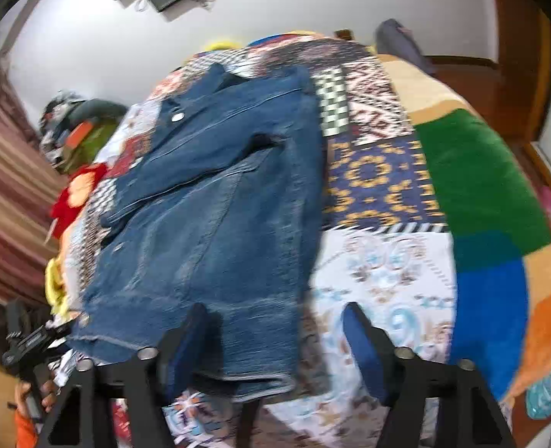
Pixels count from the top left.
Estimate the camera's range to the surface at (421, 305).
Approximately 4.3 inches.

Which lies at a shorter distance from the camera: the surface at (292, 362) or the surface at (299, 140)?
The surface at (292, 362).

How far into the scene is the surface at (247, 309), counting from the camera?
Approximately 4.8 inches.

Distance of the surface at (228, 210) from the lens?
Approximately 7.7 inches.

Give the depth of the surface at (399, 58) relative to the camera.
Approximately 12.4 inches.

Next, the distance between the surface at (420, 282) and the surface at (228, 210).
Approximately 6.1 inches.

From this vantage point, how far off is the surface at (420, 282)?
Approximately 4.6 inches.

